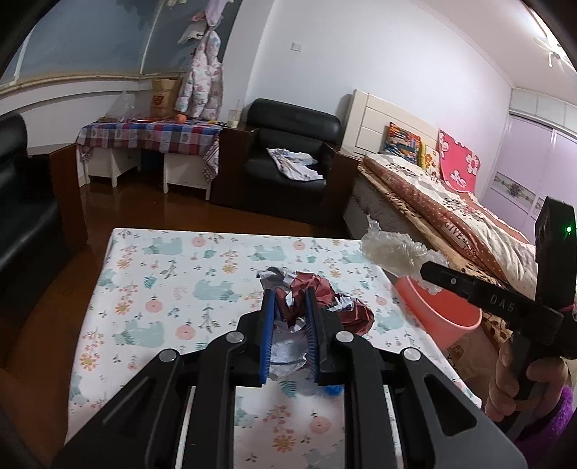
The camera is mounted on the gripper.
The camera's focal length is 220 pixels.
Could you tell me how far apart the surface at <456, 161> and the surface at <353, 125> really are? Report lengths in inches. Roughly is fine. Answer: ~51 inches
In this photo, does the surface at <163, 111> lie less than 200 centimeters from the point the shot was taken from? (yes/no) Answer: Yes
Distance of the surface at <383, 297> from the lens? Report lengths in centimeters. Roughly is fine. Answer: ~36 centimeters
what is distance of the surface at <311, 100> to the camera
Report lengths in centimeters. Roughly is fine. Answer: ~173 centimeters
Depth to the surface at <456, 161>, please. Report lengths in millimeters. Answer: ~1830 millimeters
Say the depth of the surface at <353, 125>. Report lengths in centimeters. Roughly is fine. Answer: ~172 centimeters
